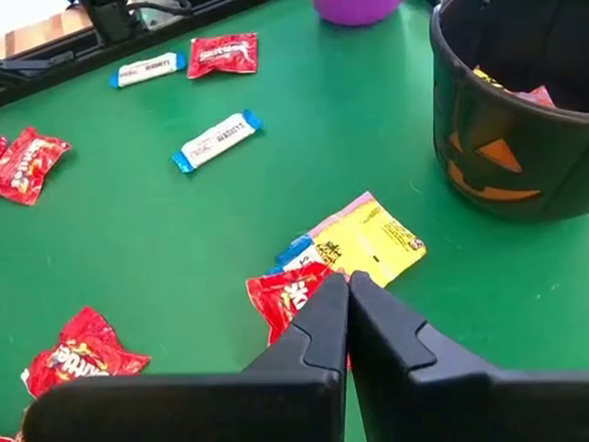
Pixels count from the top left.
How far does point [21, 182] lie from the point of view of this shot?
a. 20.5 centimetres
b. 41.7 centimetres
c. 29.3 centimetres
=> b
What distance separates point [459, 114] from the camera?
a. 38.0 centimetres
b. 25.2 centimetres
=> b
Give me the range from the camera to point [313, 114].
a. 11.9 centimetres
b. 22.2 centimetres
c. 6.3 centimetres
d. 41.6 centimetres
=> d
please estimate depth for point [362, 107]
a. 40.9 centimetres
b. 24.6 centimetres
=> a
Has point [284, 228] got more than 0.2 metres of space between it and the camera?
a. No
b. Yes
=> b
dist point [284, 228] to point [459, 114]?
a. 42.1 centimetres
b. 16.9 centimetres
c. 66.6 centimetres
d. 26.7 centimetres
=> b
